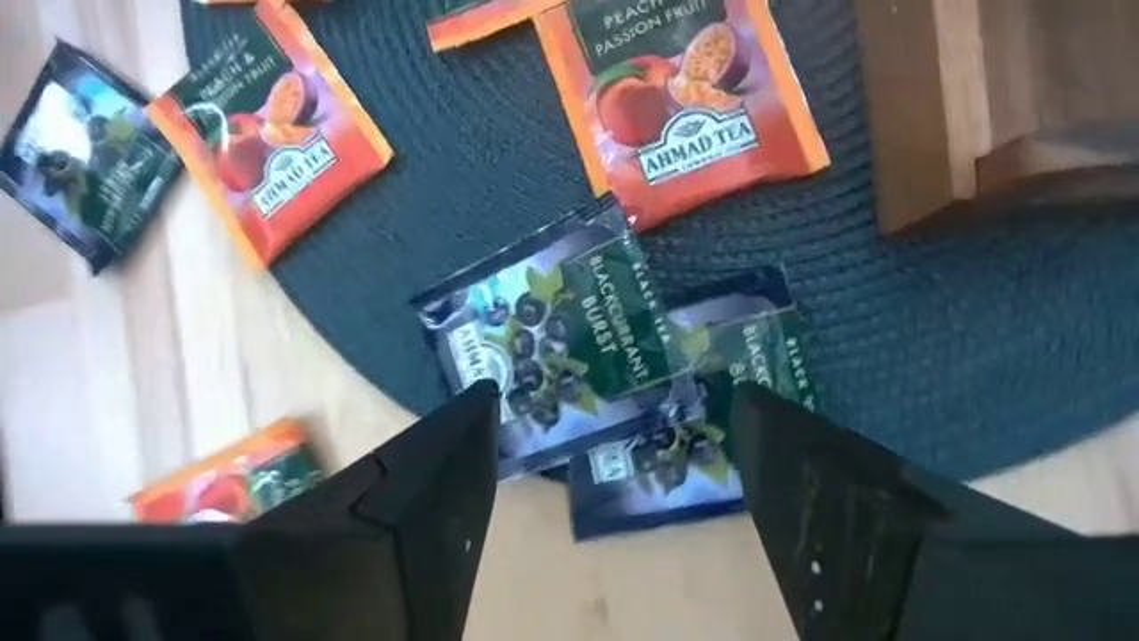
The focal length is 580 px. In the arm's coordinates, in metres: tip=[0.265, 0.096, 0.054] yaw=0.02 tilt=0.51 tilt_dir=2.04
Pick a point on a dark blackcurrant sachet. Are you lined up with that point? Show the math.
Dark blackcurrant sachet: pixel (543, 319)
Spot straight below the gripper: (656, 404)
Error right in the image ≈ -0.034 m
Error up in the image ≈ 0.025 m
Image right, in the arm's axes = (cos(yaw), sin(yaw)) = (cos(0.02), sin(0.02)) = (1.000, 0.020)
Image up, in the arm's axes = (-sin(yaw), cos(yaw)) = (-0.020, 1.000)
Move = error right × image right + error up × image up = -0.034 × (1.000, 0.020) + 0.025 × (-0.020, 1.000) = (-0.035, 0.024) m
Target = tip + move = (0.265, 0.096) + (-0.035, 0.024) = (0.230, 0.120) m
Distance to move = √((-0.035)² + 0.024²) = 0.042 m
Lined up (within 0.02 m)? 0.042 ≥ 0.02, so no
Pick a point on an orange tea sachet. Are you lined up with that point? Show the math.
Orange tea sachet: pixel (673, 73)
Spot straight below the gripper: (656, 404)
Error right in the image ≈ 0.007 m
Error up in the image ≈ 0.095 m
Image right, in the arm's axes = (cos(yaw), sin(yaw)) = (cos(0.02), sin(0.02)) = (1.000, 0.020)
Image up, in the arm's axes = (-sin(yaw), cos(yaw)) = (-0.020, 1.000)
Move = error right × image right + error up × image up = 0.007 × (1.000, 0.020) + 0.095 × (-0.020, 1.000) = (0.005, 0.095) m
Target = tip + move = (0.265, 0.096) + (0.005, 0.095) = (0.270, 0.191) m
Distance to move = √(0.005² + 0.095²) = 0.095 m
Lined up (within 0.02 m)? 0.095 ≥ 0.02, so no
